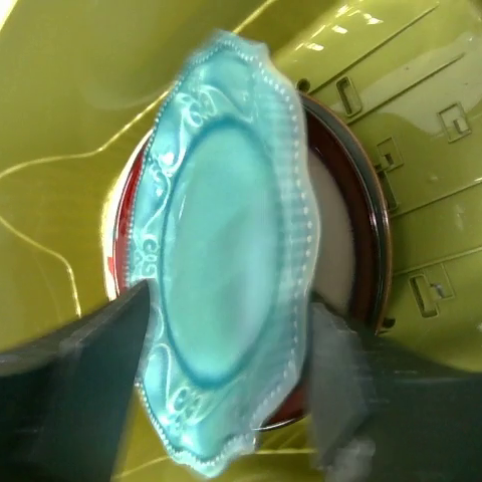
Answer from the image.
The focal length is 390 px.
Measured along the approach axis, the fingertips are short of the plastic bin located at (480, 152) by 8 centimetres.
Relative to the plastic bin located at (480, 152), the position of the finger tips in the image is lower.
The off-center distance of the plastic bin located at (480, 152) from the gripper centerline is 12 centimetres to the right.
